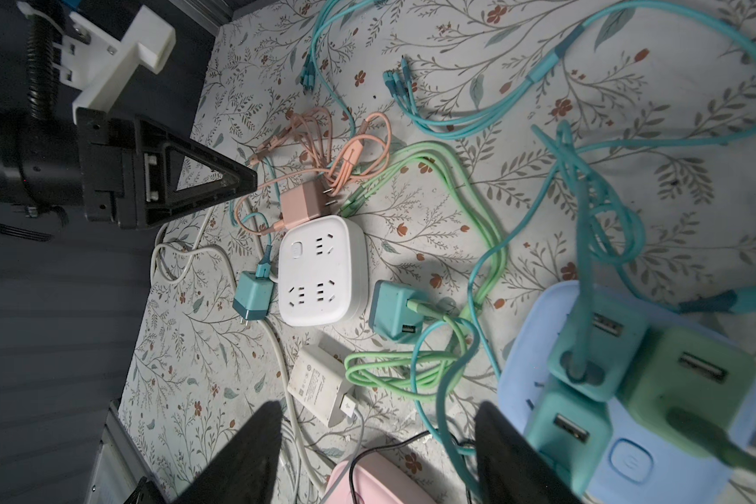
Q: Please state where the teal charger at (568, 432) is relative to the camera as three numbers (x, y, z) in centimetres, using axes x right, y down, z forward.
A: 8.1, 7.3, 12.5
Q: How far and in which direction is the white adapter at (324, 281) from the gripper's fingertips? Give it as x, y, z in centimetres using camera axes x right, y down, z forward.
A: -5.0, -2.3, 18.2
